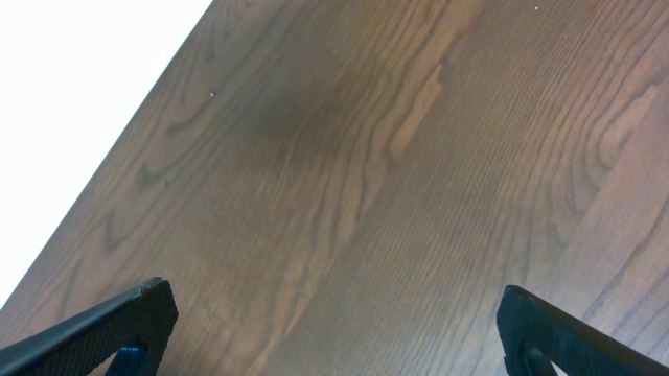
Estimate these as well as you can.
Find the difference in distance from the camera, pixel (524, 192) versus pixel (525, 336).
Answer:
It's 25.1 cm deeper.
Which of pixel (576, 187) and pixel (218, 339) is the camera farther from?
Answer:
I'd go with pixel (218, 339).
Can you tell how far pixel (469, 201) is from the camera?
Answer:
That's 34.4 cm.
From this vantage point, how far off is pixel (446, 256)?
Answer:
The camera is 33.8 cm from pixel (446, 256).
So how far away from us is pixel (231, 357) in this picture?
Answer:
Close to 37.0 cm.
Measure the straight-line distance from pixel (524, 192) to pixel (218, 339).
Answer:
36.0 cm
